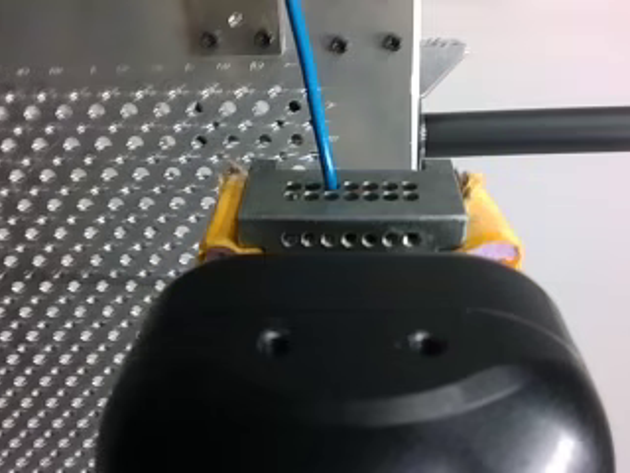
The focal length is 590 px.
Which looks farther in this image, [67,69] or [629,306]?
[629,306]

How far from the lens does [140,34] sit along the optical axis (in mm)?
346

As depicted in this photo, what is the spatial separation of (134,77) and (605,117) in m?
0.298

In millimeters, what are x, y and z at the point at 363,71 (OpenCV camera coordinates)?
(28, -97, 347)

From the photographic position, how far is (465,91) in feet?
1.264

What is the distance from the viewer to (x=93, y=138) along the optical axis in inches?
14.68

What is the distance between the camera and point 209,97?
35.9cm

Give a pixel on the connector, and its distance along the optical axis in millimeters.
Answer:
(349, 209), 113 millimeters

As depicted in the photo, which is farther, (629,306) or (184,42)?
(629,306)

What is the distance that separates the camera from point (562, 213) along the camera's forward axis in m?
0.421

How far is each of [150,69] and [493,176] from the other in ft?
0.771

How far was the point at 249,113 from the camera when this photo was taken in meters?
0.361

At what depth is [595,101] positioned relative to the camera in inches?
15.24

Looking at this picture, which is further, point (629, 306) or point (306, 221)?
point (629, 306)

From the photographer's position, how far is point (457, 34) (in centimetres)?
37.1

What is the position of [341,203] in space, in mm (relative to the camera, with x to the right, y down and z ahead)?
(5, -6, 115)

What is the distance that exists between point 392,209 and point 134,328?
35.6 cm

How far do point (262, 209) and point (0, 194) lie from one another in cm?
33.9
